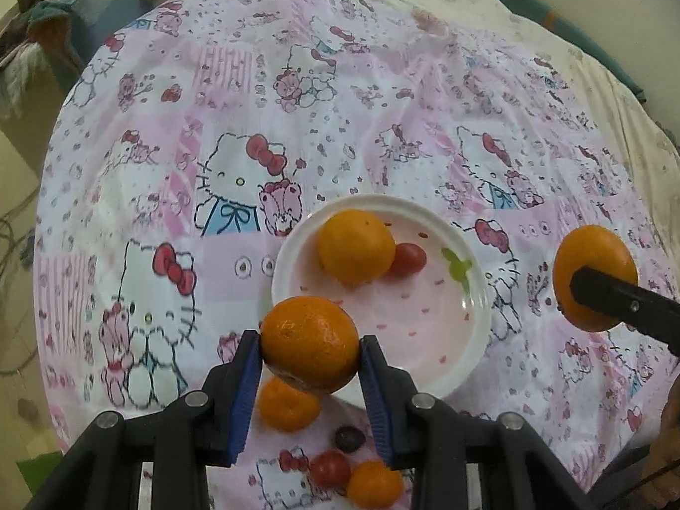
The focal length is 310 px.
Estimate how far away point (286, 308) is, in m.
0.116
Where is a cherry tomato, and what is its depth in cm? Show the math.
Position in the image: (408, 259)
Edges: (404, 277), (414, 244)
Apparent size = sqrt((414 - 404)**2 + (277 - 244)**2) = 34 px
Real size ~ 3.1 cm
Depth = focal length * real size / apparent size = 310 * 3.1 / 34 = 28.3 cm
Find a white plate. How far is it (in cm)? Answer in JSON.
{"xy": [467, 339], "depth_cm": 24.5}
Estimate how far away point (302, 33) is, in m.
0.383
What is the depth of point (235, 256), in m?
0.258
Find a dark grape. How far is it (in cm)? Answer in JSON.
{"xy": [349, 439], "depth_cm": 20.7}
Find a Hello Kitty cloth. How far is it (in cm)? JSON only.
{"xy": [257, 94], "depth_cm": 35.7}
